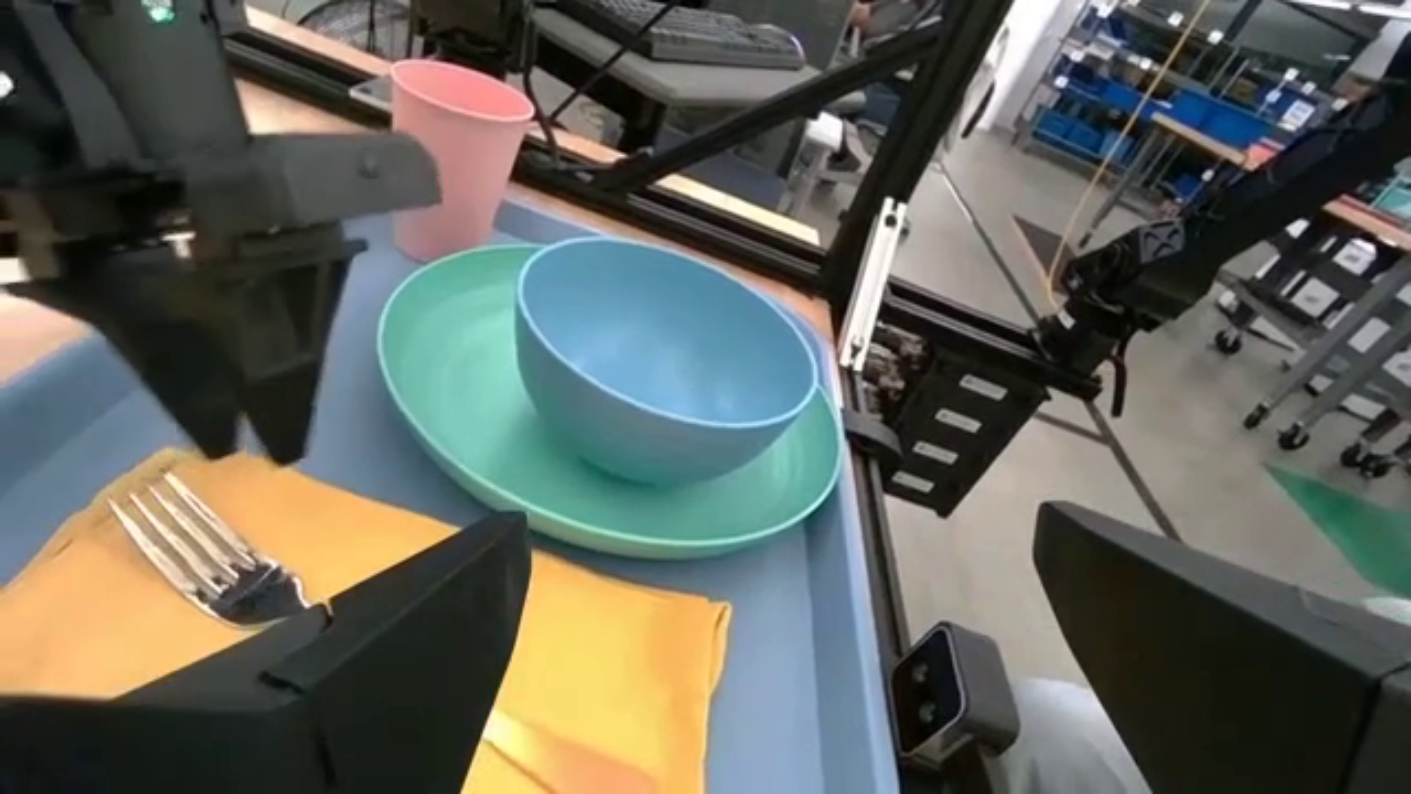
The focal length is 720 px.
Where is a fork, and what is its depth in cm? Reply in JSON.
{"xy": [237, 585], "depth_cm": 24.6}
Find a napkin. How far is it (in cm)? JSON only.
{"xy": [620, 647], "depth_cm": 28.4}
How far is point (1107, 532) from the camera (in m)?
0.091
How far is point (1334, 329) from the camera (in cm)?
368.7
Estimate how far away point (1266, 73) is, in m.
4.893
